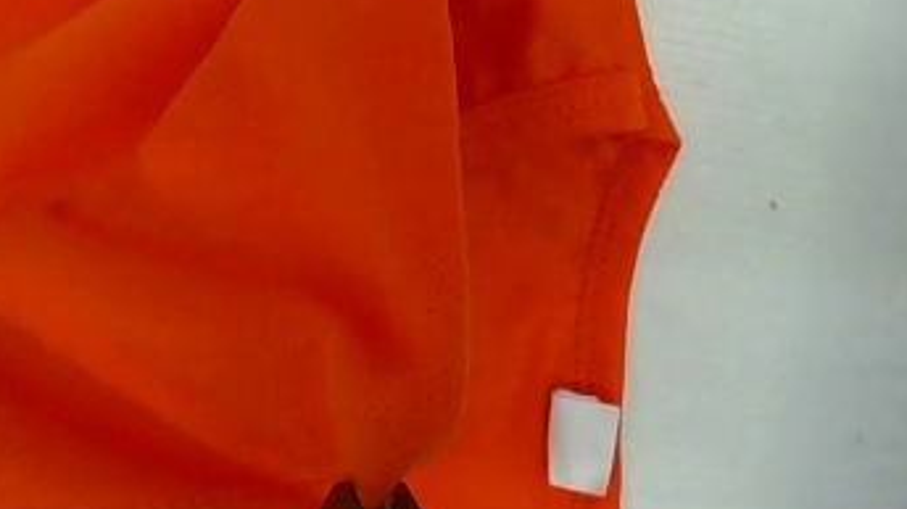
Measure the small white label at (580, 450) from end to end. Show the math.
Physical size ≈ 2.6 cm
Edges: (575, 490), (587, 396)
Apparent size = √((587 - 575)² + (490 - 396)²) = 95 px
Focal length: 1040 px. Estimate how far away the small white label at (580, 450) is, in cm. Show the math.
Depth = focal length × physical size / apparent size = 1040 × 2.6 / 95 = 28.5 cm
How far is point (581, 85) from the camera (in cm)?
23.9
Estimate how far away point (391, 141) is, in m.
0.190
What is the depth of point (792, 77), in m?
0.258
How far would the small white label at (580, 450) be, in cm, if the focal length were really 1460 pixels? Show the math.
Depth = focal length × physical size / apparent size = 1460 × 2.6 / 95 = 40.0 cm
